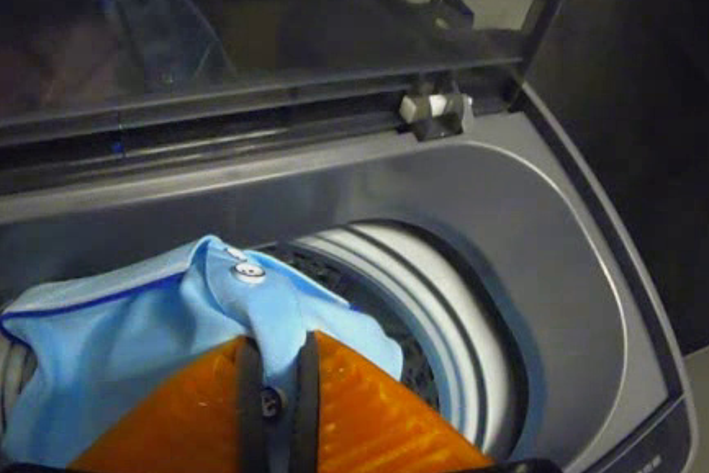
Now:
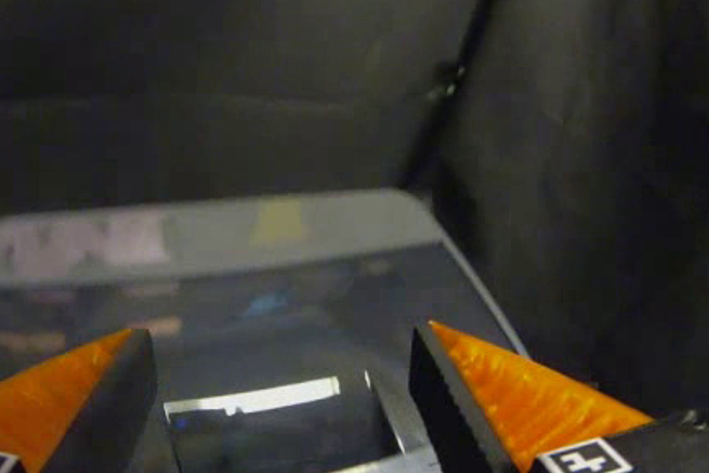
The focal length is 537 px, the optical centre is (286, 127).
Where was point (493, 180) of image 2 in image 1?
hidden
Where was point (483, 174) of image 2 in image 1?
hidden
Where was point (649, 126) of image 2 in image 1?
out of view
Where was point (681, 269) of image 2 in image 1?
out of view
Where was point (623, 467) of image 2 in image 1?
on the gripper
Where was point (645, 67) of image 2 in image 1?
out of view
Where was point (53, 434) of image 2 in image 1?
on the gripper
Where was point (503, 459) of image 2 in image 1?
on the gripper
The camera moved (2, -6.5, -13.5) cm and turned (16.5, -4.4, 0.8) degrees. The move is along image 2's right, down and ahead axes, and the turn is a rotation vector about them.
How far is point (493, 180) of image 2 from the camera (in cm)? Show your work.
Match in image 1: hidden, so can't triangulate
Depth ≈ 94.7 cm
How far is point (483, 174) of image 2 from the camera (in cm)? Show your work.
Match in image 1: hidden, so can't triangulate
Depth ≈ 97.1 cm
